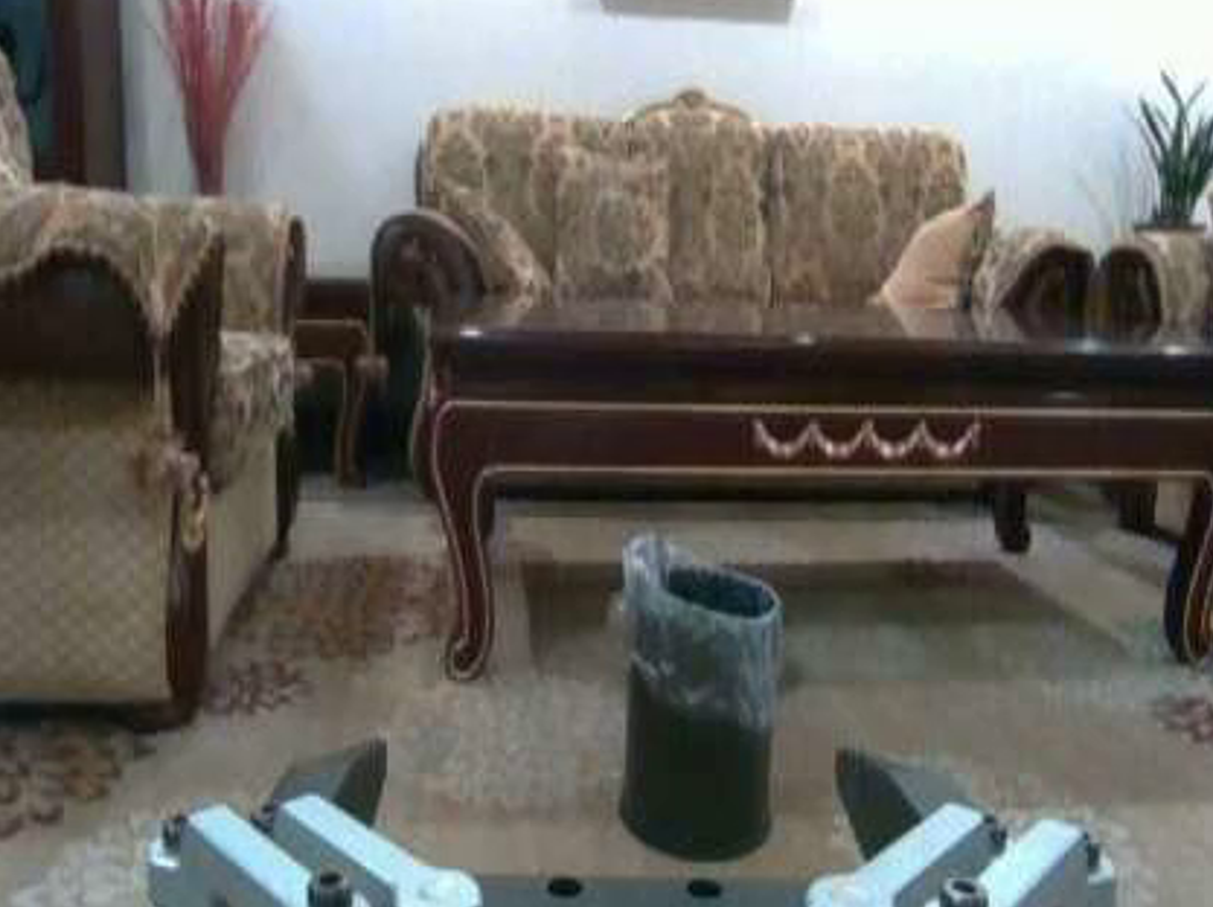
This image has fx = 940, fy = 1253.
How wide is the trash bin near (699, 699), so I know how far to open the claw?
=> approximately 208 millimeters
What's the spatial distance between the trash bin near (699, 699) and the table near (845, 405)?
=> approximately 700 millimeters
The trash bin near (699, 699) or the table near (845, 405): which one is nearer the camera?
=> the trash bin
